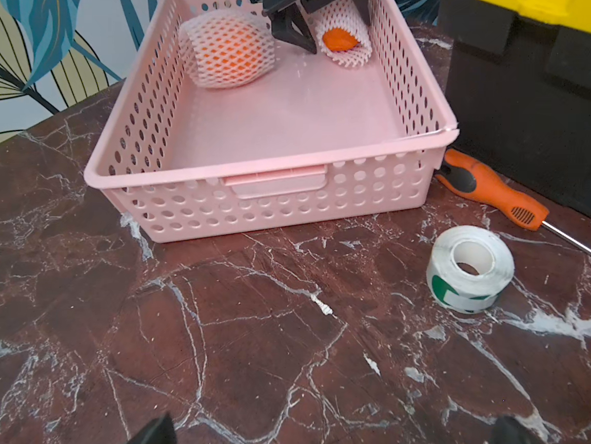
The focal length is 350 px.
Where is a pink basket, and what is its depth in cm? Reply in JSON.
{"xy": [272, 184], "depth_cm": 24.2}
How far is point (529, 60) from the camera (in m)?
0.23
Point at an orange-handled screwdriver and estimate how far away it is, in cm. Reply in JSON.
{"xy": [493, 195], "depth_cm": 28.1}
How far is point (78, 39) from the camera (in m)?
0.47
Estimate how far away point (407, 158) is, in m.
0.24
